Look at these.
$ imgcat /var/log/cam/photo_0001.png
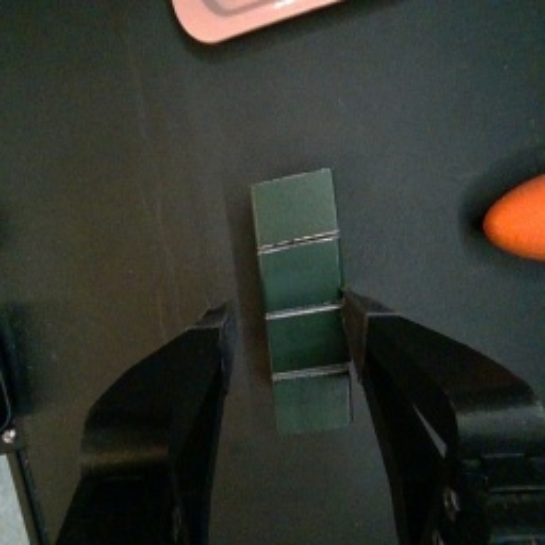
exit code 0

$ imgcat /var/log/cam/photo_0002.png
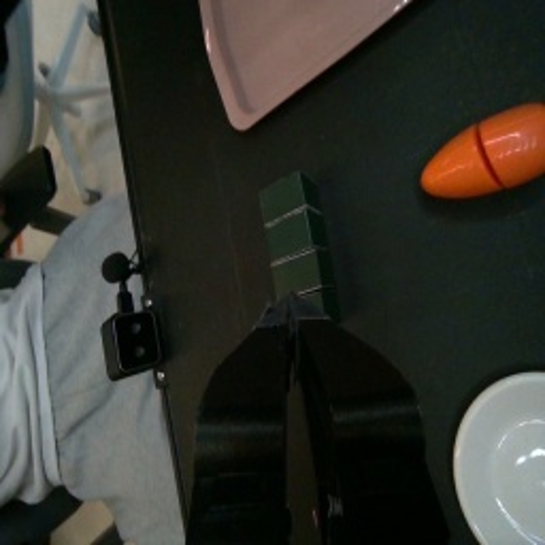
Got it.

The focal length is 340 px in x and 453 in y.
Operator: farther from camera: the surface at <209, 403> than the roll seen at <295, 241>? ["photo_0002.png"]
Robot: No.
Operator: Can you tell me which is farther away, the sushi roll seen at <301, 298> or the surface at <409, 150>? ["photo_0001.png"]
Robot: It would be the surface at <409, 150>.
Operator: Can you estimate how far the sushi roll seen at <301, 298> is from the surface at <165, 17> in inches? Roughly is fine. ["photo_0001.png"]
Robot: Best guess: 5 inches.
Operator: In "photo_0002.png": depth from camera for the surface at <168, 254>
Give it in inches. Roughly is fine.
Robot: Roughly 14 inches from the viewpoint.
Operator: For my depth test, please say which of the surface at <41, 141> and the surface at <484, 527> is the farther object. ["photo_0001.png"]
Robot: The more distant is the surface at <41, 141>.
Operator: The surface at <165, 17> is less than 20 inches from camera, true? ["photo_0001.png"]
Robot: Yes.
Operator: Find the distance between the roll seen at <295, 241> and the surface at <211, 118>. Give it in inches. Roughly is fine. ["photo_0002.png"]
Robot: Best guess: 6 inches.
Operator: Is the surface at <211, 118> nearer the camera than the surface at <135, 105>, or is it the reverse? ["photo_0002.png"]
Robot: Looks like the surface at <211, 118>.
